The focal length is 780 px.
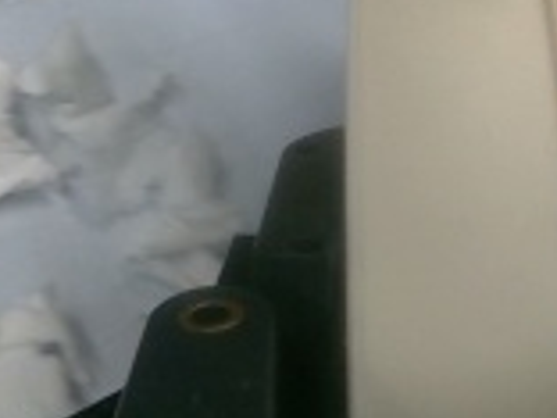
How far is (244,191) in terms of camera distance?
0.190 metres

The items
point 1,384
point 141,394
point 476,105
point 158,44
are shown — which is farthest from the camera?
point 158,44

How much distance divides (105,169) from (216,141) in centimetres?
2.8

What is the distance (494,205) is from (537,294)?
1.1cm

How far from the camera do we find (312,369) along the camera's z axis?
80 mm

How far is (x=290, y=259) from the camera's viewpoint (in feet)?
0.266

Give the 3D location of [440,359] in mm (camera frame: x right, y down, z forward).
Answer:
(16, 14, 74)

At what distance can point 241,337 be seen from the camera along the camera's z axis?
7.1 cm

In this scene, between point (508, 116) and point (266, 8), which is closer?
point (508, 116)

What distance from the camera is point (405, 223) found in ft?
0.264

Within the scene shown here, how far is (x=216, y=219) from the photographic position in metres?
0.183

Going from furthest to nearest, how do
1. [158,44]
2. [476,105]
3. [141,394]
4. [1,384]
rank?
[158,44]
[1,384]
[476,105]
[141,394]

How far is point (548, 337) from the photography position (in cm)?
7.3

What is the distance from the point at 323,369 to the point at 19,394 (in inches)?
3.60

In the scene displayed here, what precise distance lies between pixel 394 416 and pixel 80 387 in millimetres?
98

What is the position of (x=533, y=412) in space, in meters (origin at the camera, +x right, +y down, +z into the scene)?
(0.024, 0.019, 0.071)

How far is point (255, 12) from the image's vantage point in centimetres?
22.4

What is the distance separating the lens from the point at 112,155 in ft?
0.613

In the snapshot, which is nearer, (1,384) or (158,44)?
(1,384)

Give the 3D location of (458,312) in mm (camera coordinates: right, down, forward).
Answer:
(18, 10, 75)

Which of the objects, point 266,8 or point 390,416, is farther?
point 266,8

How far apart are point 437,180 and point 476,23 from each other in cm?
2.2
